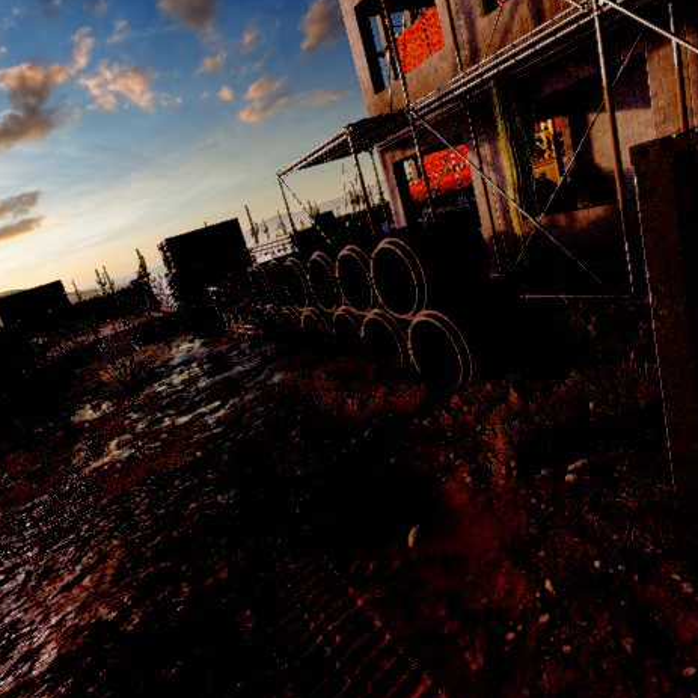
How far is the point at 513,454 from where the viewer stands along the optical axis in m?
5.01

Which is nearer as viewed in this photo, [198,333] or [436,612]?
[436,612]

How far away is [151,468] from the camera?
724 centimetres

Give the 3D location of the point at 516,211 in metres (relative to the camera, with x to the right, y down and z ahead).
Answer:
(3.53, -2.95, 10.92)

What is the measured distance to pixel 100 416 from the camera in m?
11.2

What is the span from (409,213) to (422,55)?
111 feet

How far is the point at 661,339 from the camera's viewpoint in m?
3.34

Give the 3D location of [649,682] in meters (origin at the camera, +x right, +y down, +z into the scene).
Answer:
(1.57, 1.77, 2.72)

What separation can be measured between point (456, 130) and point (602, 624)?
10.6 m

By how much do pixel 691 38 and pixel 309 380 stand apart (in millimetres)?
7531

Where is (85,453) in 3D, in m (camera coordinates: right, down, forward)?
(-5.32, 2.09, 9.14)

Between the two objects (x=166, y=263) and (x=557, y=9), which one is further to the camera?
(x=166, y=263)

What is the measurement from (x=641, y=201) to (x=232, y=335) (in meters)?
14.8

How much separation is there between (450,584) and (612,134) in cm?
629

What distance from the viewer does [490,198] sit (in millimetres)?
11430

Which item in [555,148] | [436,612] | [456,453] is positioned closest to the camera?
[436,612]

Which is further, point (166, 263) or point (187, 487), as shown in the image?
point (166, 263)

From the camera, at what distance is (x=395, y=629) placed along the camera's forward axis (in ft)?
11.5

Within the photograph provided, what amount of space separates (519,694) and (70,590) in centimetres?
430

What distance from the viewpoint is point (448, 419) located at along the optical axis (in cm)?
601

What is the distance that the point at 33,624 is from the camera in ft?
13.9

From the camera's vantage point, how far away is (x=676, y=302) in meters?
3.20

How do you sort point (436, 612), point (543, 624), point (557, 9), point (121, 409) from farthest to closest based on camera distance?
1. point (121, 409)
2. point (557, 9)
3. point (436, 612)
4. point (543, 624)
